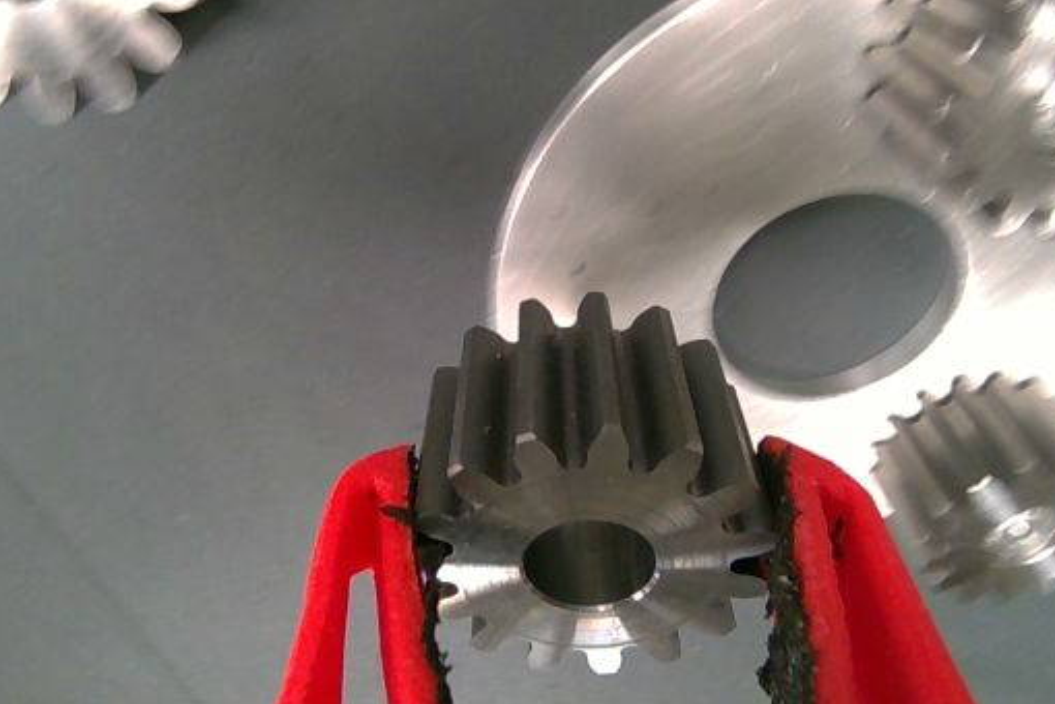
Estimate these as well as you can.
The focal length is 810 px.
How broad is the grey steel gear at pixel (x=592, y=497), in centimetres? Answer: 3.5
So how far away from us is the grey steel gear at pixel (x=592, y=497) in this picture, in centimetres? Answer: 8.3
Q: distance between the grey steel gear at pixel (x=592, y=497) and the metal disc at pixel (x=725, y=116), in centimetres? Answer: 8.1
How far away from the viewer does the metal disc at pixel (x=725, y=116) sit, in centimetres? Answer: 14.0
